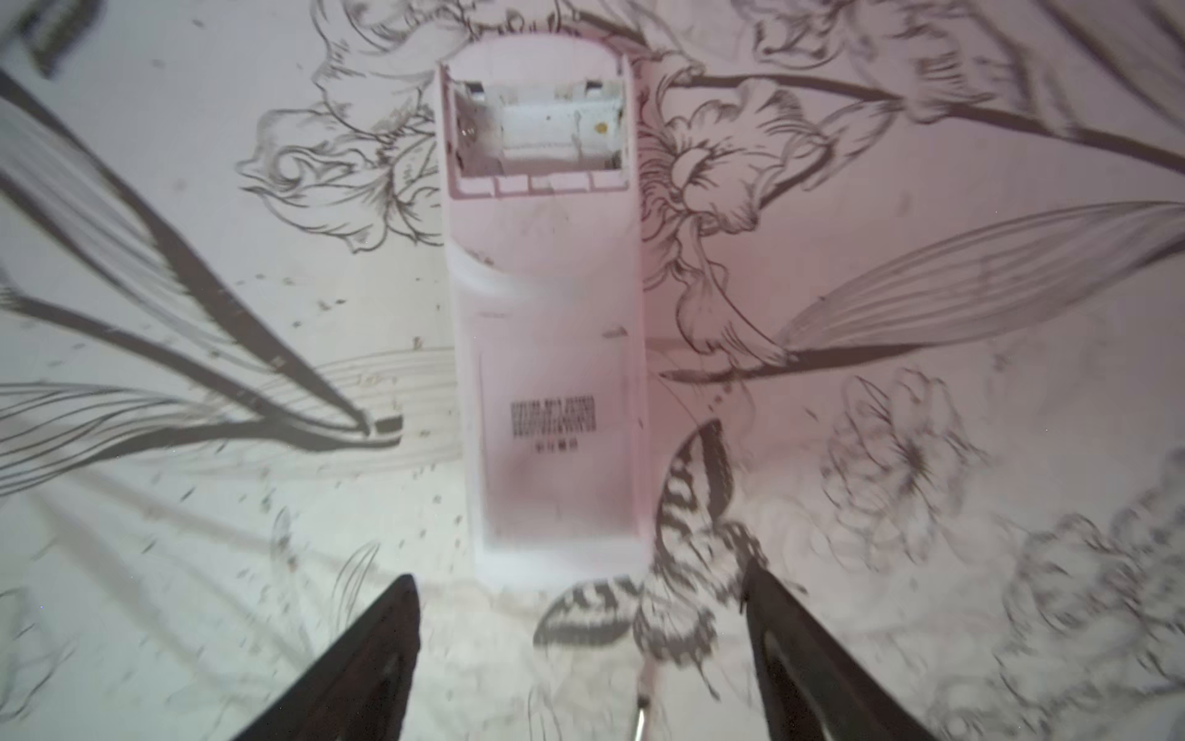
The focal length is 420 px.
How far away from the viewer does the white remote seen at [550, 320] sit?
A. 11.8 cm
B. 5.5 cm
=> A
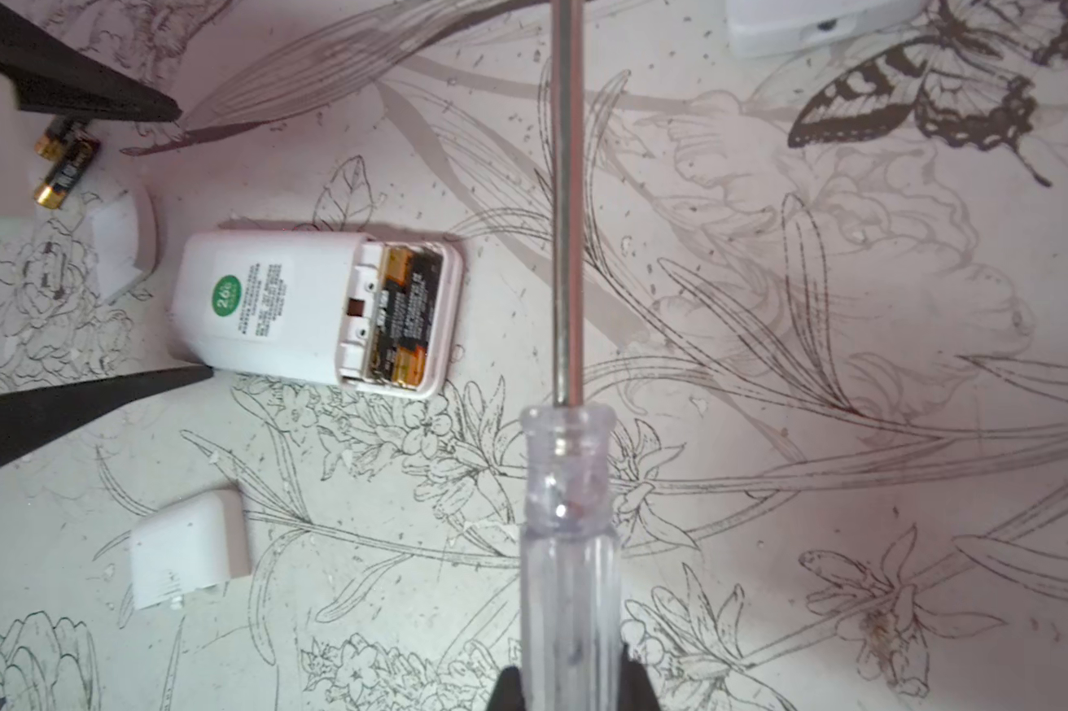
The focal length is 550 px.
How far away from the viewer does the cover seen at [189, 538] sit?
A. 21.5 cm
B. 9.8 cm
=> A
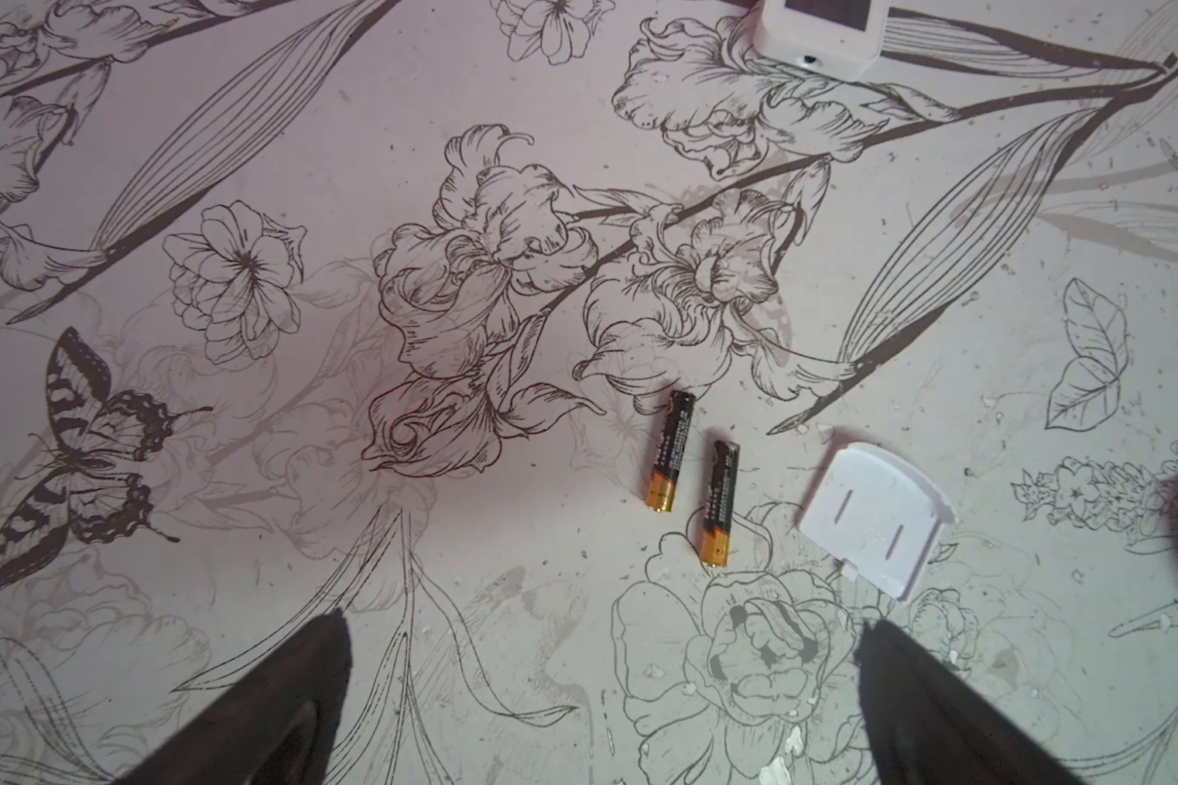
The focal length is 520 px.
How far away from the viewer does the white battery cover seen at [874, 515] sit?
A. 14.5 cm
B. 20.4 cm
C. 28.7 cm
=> B
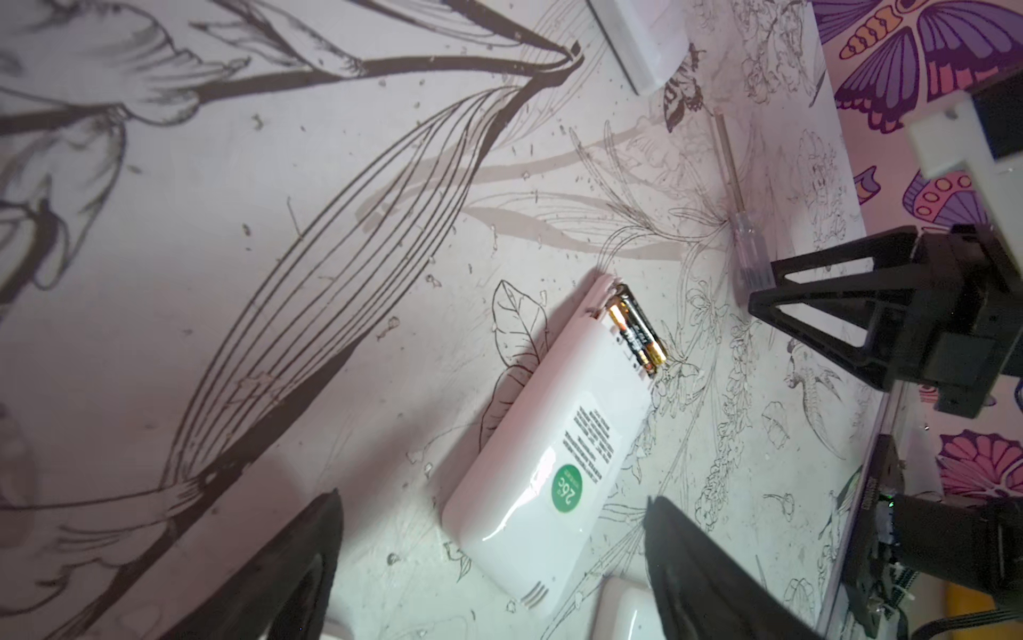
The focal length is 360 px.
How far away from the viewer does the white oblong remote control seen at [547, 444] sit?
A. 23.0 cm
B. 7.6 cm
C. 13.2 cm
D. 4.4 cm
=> C
